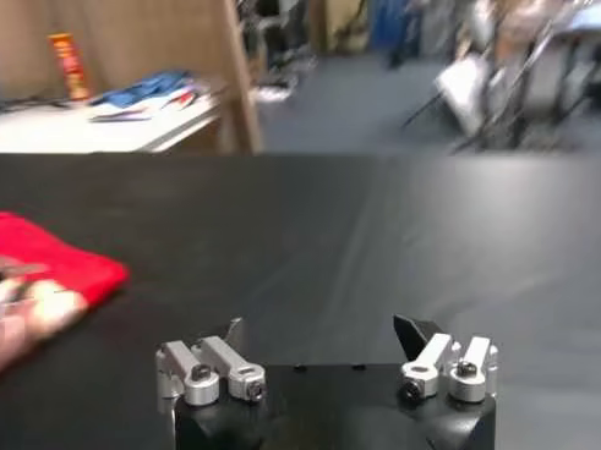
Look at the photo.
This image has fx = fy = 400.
The distance from the surface at (158, 51) to the surface at (103, 245) is 1.23 metres.
Of the surface at (165, 186) and the surface at (317, 111), nearest the camera position is the surface at (165, 186).
The camera sees the surface at (258, 268) at a depth of 0.40 metres.
The depth of the surface at (82, 217) is 0.55 metres.
